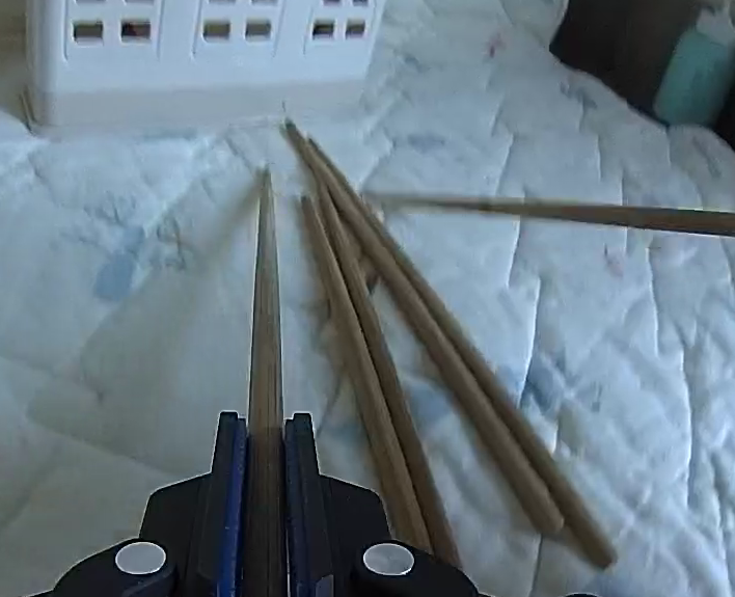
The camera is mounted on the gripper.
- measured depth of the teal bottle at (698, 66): 0.527 meters.
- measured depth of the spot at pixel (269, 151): 0.303 meters.
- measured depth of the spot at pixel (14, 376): 0.166 meters.
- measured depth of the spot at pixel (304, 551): 0.084 meters.
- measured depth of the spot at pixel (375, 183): 0.304 meters.
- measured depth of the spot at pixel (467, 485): 0.185 meters.
